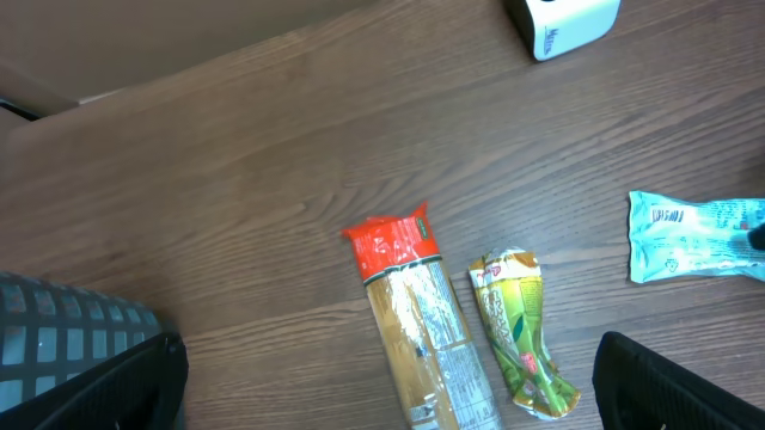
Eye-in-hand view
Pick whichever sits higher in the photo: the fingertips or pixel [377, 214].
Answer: Pixel [377, 214].
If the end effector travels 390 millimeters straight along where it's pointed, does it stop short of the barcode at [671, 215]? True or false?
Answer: False.
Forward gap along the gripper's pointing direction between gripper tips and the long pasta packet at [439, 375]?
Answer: 170 millimeters.
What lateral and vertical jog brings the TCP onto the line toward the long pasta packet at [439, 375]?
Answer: 48 millimeters to the right, 199 millimeters down.
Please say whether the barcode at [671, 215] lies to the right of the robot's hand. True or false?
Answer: True.
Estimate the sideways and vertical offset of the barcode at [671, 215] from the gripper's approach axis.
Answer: 271 millimeters to the right, 87 millimeters down.
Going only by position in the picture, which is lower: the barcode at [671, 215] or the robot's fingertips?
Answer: The robot's fingertips.
